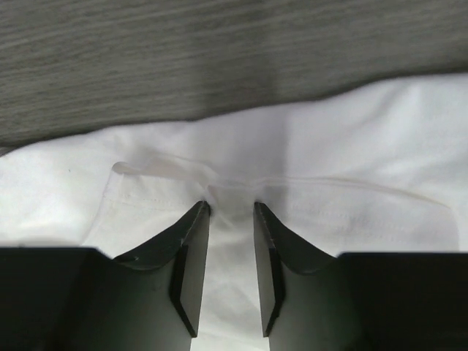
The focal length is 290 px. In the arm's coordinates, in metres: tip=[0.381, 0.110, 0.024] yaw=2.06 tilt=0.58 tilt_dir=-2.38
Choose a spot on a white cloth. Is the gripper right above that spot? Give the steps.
White cloth: pixel (361, 170)
Spot straight below the gripper: (229, 209)
Error right in the picture ~ 0.061 m
Error up in the picture ~ 0.025 m
Picture right, in the arm's axes = (cos(yaw), sin(yaw)) = (cos(2.06), sin(2.06)) = (-0.470, 0.883)
Picture up, in the arm's axes = (-sin(yaw), cos(yaw)) = (-0.883, -0.470)
Move = error right * picture right + error up * picture up = 0.061 * (-0.470, 0.883) + 0.025 * (-0.883, -0.470) = (-0.051, 0.042) m
New position = tip + move = (0.381, 0.110) + (-0.051, 0.042) = (0.330, 0.152) m
Length of the move = sqrt((-0.051)**2 + 0.042**2) = 0.066 m
Lined up (within 0.02 m)? 0.066 >= 0.02, so no
